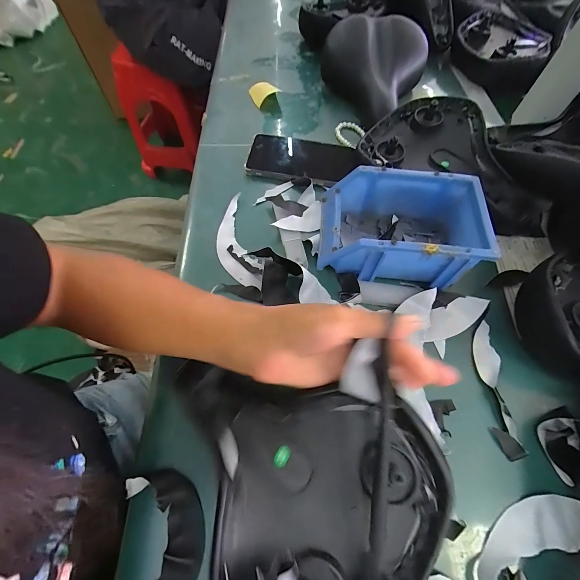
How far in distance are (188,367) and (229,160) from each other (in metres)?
0.332

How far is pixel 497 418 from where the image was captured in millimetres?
285

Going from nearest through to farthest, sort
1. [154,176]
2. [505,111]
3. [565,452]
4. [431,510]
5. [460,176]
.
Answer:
[431,510] → [565,452] → [460,176] → [505,111] → [154,176]

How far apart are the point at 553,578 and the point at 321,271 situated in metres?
0.337

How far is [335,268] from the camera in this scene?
0.347 meters

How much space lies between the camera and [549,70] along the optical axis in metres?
0.403

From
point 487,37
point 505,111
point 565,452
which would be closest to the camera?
point 565,452

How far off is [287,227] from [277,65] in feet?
1.745

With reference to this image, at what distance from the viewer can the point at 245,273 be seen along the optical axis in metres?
0.357

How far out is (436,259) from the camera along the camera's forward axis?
12.32 inches

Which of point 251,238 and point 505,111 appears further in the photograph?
point 505,111

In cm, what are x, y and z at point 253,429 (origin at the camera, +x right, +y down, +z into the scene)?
(-2.9, 11.3, 23.3)

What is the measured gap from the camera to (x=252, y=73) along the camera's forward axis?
65.1 centimetres

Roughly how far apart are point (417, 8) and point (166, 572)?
3.421ft

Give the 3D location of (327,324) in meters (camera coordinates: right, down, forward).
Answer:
(0.026, 0.024, 0.196)

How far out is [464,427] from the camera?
0.926 feet

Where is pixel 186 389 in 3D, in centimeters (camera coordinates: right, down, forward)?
(-9.3, 9.0, 26.0)

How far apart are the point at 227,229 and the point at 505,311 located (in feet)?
1.185

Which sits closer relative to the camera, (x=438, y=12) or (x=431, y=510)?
(x=431, y=510)

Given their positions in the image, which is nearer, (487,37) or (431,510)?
(431,510)

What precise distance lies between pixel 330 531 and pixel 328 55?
746 mm

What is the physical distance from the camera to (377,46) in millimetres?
504

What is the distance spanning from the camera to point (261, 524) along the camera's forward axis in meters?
0.205
